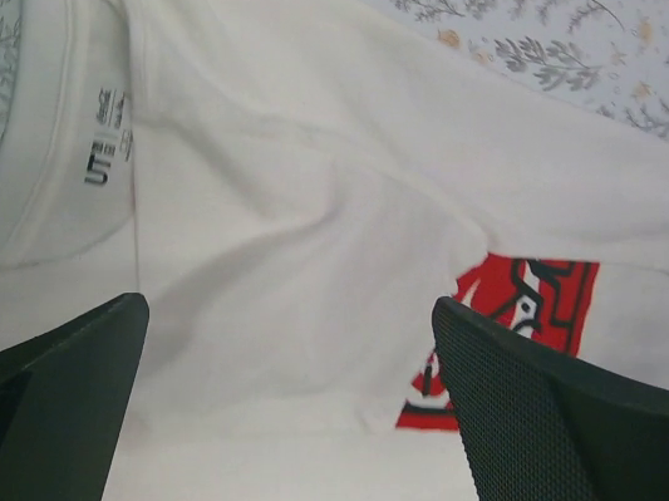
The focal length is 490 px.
Along the direction of approach, how far does the white cloth seen at (x=323, y=185) lie ahead of the tips? [inches] Round it. 5 inches.
Figure out whether the white cloth seen at (x=323, y=185) lies left or right of the hand. Right.
